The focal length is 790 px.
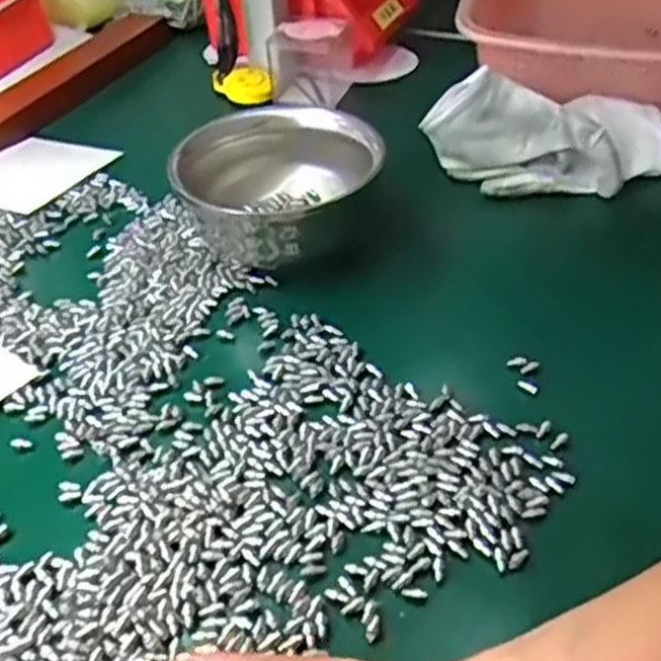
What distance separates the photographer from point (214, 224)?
450mm

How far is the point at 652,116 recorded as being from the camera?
0.560 meters

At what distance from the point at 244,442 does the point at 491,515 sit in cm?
12.2

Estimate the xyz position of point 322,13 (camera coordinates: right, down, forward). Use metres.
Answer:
(-0.007, -0.269, 0.670)

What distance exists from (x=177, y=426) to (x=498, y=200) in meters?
0.275

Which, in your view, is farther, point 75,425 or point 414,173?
point 414,173

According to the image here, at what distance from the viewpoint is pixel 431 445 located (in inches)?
14.82

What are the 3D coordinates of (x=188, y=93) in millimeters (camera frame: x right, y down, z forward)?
(-136, -227, 762)

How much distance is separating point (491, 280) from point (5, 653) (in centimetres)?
39.7

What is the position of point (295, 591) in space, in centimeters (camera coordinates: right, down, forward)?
(-1.4, 10.6, 32.4)

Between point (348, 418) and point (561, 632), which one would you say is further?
point (348, 418)

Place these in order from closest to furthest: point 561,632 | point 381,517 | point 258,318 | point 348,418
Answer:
1. point 561,632
2. point 381,517
3. point 348,418
4. point 258,318

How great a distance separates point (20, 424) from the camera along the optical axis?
406mm

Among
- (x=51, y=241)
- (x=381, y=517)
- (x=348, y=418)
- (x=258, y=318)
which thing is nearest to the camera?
(x=381, y=517)

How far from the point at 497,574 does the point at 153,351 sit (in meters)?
0.220

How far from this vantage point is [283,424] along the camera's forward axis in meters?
0.393

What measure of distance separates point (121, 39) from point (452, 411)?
21.46 inches

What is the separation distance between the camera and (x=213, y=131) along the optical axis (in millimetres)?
474

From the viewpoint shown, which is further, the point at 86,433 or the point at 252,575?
the point at 86,433

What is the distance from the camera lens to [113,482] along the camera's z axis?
37.2 centimetres

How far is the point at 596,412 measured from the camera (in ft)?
1.938

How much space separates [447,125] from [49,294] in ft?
0.921

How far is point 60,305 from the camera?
0.477 m
